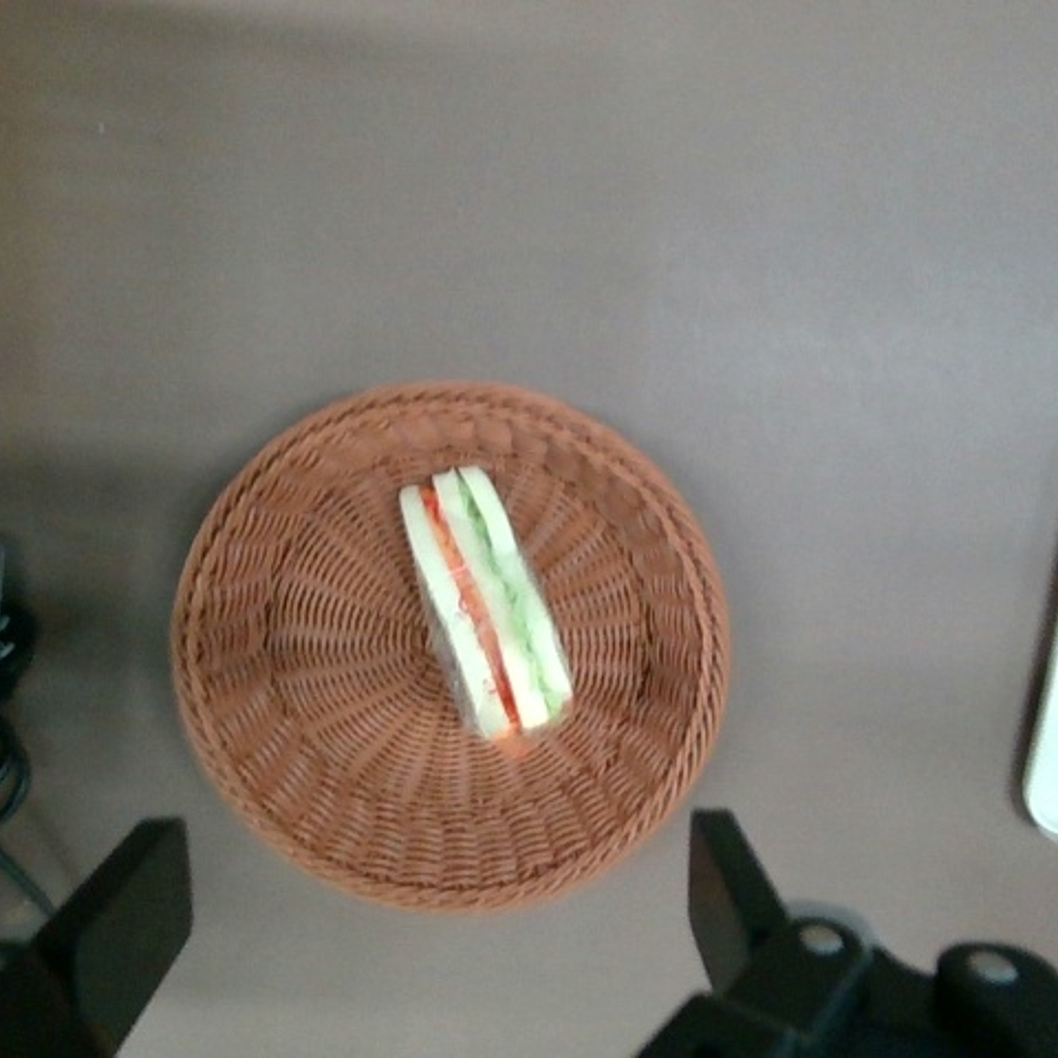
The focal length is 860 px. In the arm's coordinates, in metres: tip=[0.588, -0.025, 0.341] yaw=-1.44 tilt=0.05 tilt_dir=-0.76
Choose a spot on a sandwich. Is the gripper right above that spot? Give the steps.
Sandwich: at (486, 600)
Spot straight below the gripper: (512, 578)
Offset right in the image ~ -0.012 m
Offset up in the image ~ -0.010 m
Image right, in the arm's axes = (cos(yaw), sin(yaw)) = (cos(-1.44), sin(-1.44)) = (0.130, -0.991)
Image up, in the arm's axes = (-sin(yaw), cos(yaw)) = (0.991, 0.130)
Move = offset right * image right + offset up * image up = -0.012 * (0.130, -0.991) + (-0.010) * (0.991, 0.130) = (-0.011, 0.011) m
Goal = tip + move = (0.588, -0.025) + (-0.011, 0.011) = (0.577, -0.014) m
Length of the move = sqrt((-0.011)**2 + 0.011**2) = 0.016 m
Lined up (within 0.02 m)? 0.016 < 0.02, so yes
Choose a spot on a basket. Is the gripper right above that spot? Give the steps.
Basket: at (292, 664)
Spot straight below the gripper: (512, 578)
Offset right in the image ~ -0.128 m
Offset up in the image ~ -0.062 m
Image right, in the arm's axes = (cos(yaw), sin(yaw)) = (cos(-1.44), sin(-1.44)) = (0.130, -0.991)
Image up, in the arm's axes = (-sin(yaw), cos(yaw)) = (0.991, 0.130)
Move = offset right * image right + offset up * image up = -0.128 * (0.130, -0.991) + (-0.062) * (0.991, 0.130) = (-0.078, 0.119) m
Goal = tip + move = (0.588, -0.025) + (-0.078, 0.119) = (0.510, 0.094) m
Length of the move = sqrt((-0.078)**2 + 0.119**2) = 0.142 m
Lined up (within 0.02 m)? 0.142 >= 0.02, so no
